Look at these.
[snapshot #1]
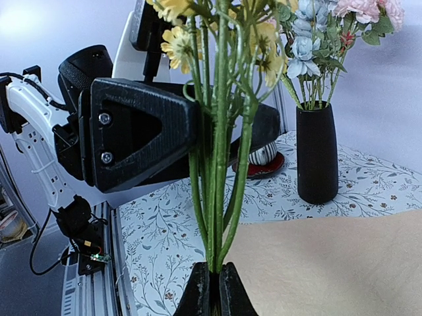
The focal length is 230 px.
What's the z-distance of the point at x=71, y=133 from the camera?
Roughly 9.1 inches.
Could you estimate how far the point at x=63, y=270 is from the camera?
Roughly 16.7 inches.
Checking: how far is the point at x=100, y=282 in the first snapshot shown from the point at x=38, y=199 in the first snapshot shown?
Roughly 16.5 inches.
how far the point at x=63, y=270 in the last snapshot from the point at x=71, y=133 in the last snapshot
Roughly 16.4 inches.
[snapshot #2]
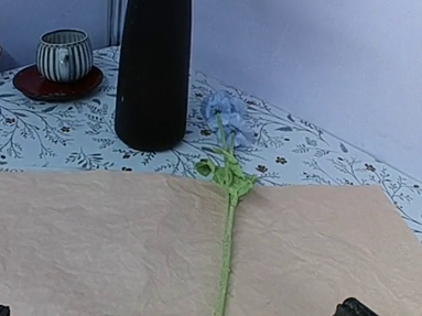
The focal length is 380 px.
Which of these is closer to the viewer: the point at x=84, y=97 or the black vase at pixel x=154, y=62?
The black vase at pixel x=154, y=62.
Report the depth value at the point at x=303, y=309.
Roughly 12.3 inches.
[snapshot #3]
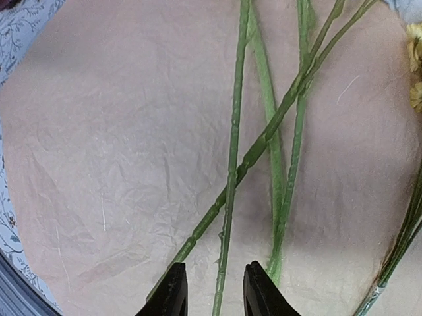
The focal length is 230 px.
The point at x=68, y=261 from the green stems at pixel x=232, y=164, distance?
Roughly 7.1 inches.
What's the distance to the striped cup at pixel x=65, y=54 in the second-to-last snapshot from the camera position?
Roughly 21.1 inches.
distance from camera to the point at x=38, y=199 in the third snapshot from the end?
Roughly 23.1 inches.
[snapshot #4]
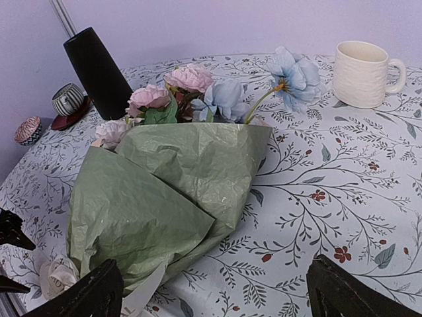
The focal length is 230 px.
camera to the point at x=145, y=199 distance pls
Roughly 8.0 inches.
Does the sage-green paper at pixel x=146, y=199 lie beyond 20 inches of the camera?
No.
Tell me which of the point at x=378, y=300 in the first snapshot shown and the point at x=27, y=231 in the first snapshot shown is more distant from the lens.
The point at x=27, y=231 in the first snapshot shown.
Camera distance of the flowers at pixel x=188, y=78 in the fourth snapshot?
Roughly 10.3 inches.
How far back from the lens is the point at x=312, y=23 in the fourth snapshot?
Roughly 15.9 inches.
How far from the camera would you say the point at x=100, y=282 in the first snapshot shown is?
Roughly 15.1 inches.
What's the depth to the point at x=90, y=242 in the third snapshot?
Roughly 6.4 inches.
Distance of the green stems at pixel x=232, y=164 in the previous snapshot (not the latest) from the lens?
Roughly 5.6 inches.
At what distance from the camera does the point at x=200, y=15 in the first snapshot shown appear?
Roughly 2.6 inches.
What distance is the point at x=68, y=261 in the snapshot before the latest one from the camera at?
Roughly 6.6 inches.
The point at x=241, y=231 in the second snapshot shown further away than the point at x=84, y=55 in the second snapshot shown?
No.
